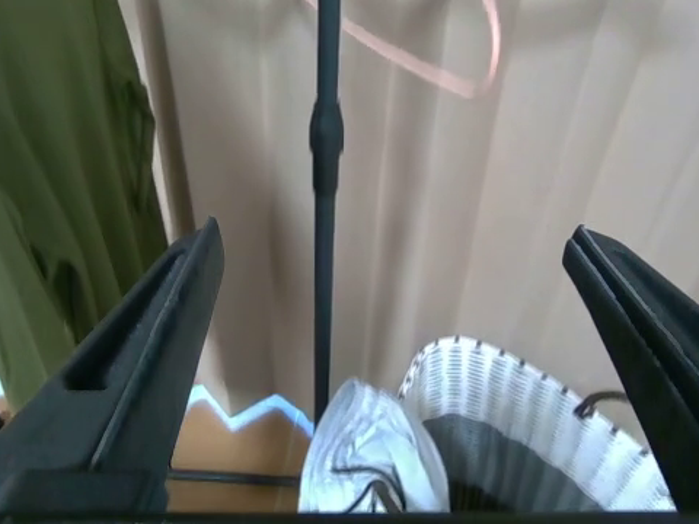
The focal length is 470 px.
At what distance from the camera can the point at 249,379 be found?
1064 millimetres

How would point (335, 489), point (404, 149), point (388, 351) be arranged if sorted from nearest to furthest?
point (335, 489) < point (404, 149) < point (388, 351)

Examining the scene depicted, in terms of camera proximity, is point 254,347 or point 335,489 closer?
point 335,489

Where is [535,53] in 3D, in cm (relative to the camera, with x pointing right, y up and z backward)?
(23.6, 26.5, -59.0)

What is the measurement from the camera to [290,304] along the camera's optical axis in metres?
0.924

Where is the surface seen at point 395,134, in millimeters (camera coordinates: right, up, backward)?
(66, 180, -669)

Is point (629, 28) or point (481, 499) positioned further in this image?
point (481, 499)

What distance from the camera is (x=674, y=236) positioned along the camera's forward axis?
2.365 ft

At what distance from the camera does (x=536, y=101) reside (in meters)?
0.625

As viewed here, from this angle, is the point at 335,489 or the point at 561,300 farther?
the point at 561,300

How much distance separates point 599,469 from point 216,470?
0.718 meters

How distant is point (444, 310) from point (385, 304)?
110 millimetres

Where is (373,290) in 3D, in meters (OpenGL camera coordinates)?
(0.046, -0.052, -0.861)

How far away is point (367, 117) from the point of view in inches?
25.86

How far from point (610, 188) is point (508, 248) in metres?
0.174

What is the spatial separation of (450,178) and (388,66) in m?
0.188

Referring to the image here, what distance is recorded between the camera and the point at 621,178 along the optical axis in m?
0.682

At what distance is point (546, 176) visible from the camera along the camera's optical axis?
27.23 inches

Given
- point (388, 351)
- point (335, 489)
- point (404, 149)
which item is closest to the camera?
point (335, 489)

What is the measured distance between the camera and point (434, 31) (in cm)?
58.4

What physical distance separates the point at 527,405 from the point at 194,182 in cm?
62.4

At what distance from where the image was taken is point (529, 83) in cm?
61.3

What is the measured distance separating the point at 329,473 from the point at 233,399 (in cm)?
64.0
